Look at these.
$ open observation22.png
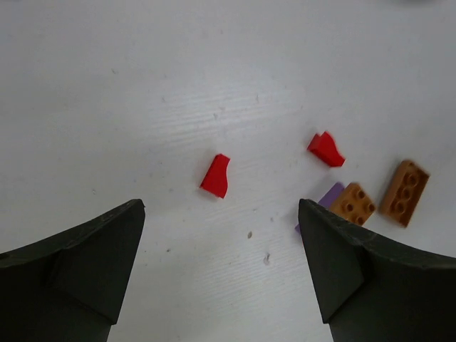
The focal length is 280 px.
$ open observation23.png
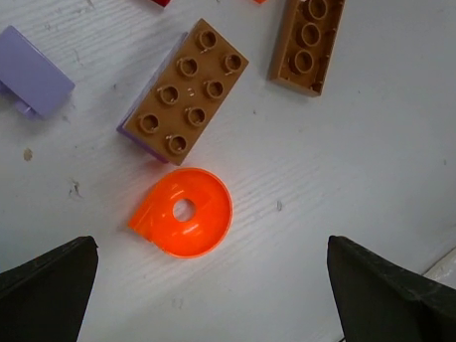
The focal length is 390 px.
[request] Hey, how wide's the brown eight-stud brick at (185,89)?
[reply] 1.3 inches
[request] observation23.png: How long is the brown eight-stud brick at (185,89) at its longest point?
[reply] It comes to about 2.6 inches.
